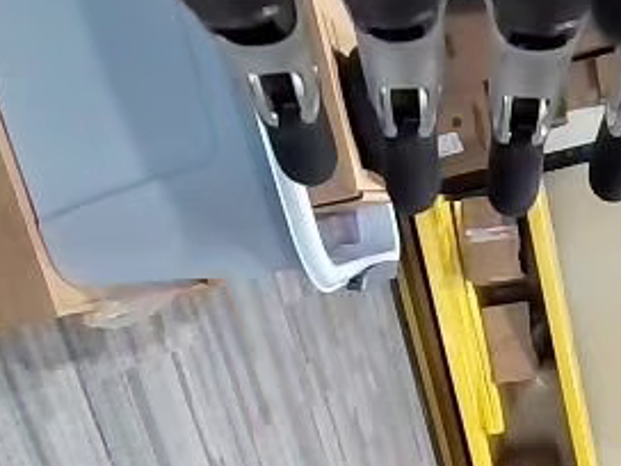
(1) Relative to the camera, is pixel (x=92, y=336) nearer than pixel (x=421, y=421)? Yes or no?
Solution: Yes.
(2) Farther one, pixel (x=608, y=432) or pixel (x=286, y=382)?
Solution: Pixel (x=608, y=432).
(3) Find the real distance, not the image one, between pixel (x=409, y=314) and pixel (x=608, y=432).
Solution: 0.92 metres.
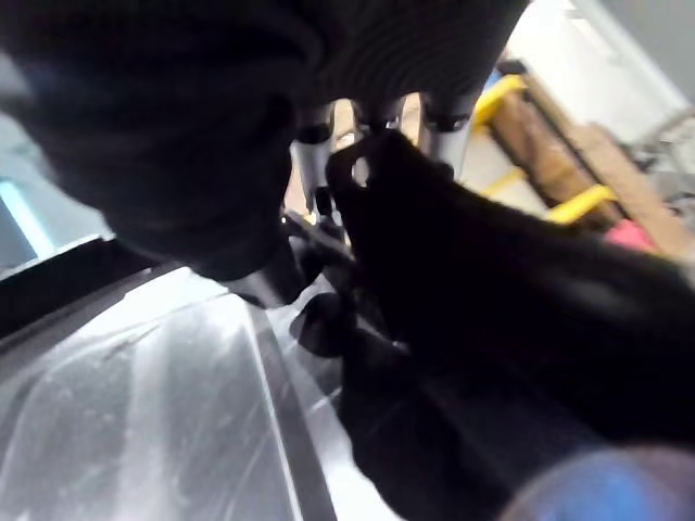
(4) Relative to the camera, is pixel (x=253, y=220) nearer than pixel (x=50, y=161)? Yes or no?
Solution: No.
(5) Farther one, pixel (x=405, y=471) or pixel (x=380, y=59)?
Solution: Pixel (x=405, y=471).
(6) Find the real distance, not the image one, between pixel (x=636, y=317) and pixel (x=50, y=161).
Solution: 0.15 metres.
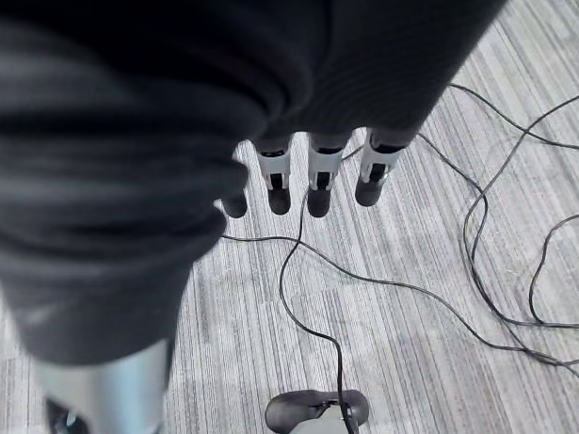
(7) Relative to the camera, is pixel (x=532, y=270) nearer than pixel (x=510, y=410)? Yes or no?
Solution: No.
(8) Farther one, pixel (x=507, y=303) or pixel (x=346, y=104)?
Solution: Pixel (x=507, y=303).
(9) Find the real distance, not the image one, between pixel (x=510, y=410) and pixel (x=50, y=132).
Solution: 0.77 metres.
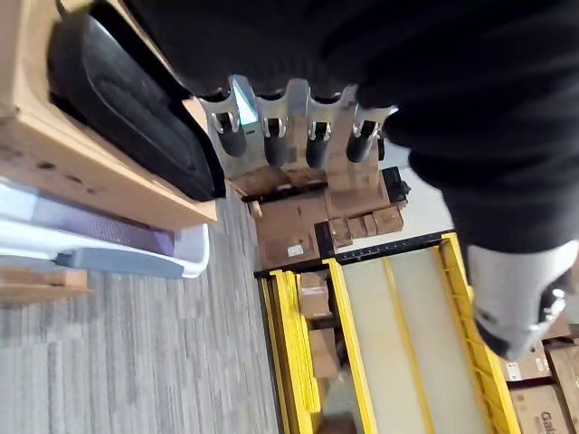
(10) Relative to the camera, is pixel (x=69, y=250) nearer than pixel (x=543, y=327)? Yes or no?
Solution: No.
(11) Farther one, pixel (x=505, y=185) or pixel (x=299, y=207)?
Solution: Pixel (x=299, y=207).
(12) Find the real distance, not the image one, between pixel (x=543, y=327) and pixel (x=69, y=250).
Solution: 0.35 metres.
